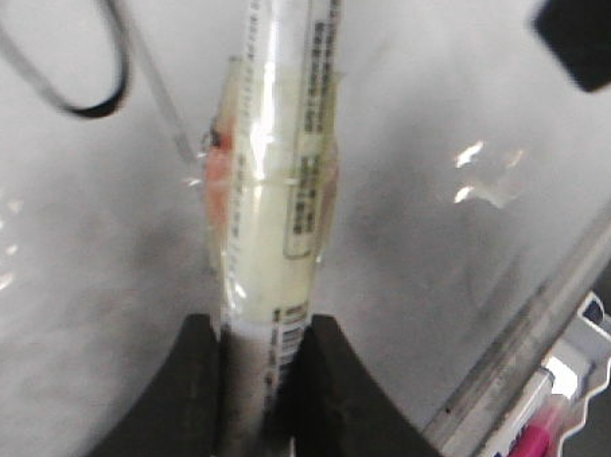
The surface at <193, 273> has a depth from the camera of 16.3 centimeters.
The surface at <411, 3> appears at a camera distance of 23.8 centimeters.
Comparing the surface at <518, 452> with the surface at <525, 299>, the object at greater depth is the surface at <518, 452>.
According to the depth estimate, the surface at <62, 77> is 14.2 centimeters from the camera.
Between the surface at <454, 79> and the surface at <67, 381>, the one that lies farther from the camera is the surface at <454, 79>.
